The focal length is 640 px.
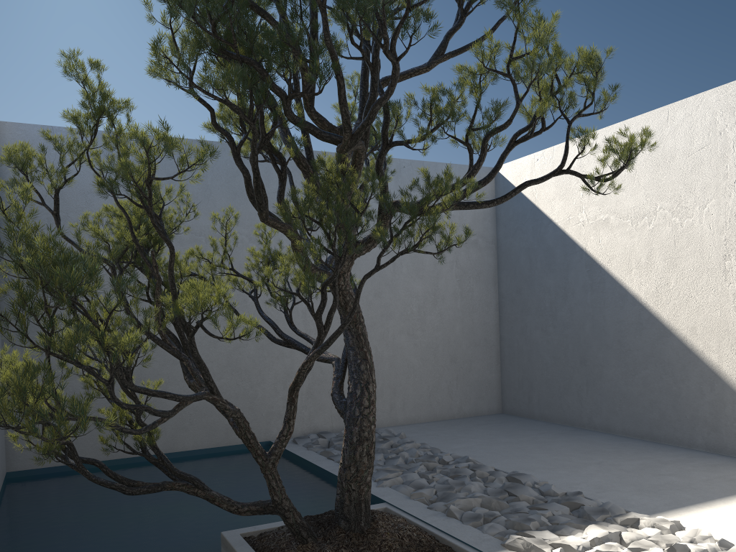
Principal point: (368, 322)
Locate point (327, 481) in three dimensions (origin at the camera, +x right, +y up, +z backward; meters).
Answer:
(-0.29, -1.15, -4.56)

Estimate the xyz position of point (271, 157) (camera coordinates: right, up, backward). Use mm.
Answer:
(-423, 723, -2783)

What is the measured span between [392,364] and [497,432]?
4.13 ft

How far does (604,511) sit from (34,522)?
3.32 m

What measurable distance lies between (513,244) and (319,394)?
2649 mm

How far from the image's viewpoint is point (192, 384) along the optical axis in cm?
265

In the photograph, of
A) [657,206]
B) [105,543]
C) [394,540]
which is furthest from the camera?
[657,206]

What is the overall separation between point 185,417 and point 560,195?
4112mm

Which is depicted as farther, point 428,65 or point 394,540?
point 394,540

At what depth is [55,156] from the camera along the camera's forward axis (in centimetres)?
515

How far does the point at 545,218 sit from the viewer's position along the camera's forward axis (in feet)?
21.1

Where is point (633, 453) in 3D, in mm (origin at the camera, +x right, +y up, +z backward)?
(2056, -1020, -4921)

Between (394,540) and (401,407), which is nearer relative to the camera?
(394,540)

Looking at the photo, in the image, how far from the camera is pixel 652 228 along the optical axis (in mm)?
5284

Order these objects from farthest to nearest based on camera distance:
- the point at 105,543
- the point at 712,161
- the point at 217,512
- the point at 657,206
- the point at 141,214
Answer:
the point at 657,206
the point at 712,161
the point at 217,512
the point at 105,543
the point at 141,214

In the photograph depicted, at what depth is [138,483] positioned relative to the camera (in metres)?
2.77

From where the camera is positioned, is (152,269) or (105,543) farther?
(105,543)

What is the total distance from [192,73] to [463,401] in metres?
5.06

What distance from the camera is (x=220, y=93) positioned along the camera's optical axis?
2059 millimetres

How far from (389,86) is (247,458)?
403cm

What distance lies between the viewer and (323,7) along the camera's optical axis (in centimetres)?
193

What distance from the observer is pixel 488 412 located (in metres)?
7.05

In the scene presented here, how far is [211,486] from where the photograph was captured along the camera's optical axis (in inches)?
179
